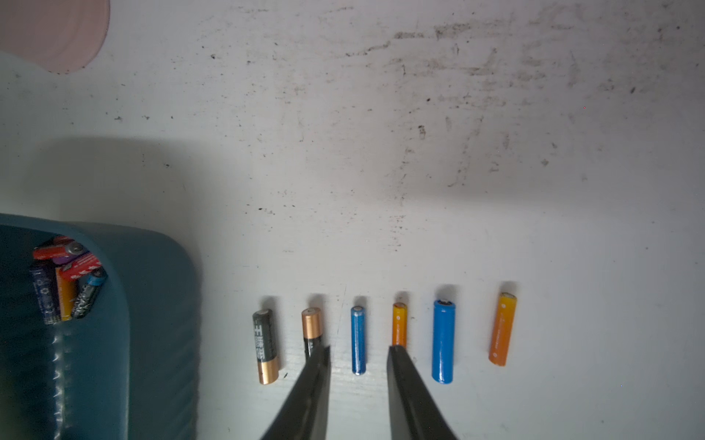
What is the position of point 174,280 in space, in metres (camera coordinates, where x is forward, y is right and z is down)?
(0.170, -0.123, 0.040)

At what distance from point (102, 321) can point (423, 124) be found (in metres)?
0.304

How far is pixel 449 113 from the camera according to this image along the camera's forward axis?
0.168 metres

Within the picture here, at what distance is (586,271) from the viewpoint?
0.529 ft

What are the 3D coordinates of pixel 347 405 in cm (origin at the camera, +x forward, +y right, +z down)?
(18.7, -0.4, 13.2)

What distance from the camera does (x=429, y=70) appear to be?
16.8cm

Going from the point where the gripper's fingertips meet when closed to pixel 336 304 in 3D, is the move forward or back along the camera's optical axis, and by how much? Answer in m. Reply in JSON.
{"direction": "forward", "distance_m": 0.089}

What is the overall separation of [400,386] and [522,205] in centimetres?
14.5

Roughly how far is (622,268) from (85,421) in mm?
440

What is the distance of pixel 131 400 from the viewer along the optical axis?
0.137 meters

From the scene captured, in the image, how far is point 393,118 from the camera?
6.80 inches

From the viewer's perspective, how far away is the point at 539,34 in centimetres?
15.9

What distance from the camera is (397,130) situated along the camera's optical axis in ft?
0.567

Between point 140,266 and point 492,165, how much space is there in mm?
230

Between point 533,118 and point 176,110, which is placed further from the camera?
point 176,110

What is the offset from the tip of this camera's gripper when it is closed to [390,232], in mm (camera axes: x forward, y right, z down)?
(81, 27, -42)

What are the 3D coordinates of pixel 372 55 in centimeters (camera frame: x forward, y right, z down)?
(17.3, 1.4, -10.7)

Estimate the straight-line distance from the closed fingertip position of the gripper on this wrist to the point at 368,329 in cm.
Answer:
9.1

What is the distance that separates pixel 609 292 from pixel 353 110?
0.204 m

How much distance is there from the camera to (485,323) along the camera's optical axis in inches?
6.73

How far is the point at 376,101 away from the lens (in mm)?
174

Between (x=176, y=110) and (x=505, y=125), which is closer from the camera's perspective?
(x=505, y=125)

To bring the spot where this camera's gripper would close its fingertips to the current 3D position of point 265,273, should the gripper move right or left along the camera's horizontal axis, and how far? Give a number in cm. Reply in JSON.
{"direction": "left", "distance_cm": 6.8}

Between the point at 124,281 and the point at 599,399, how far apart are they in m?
0.301
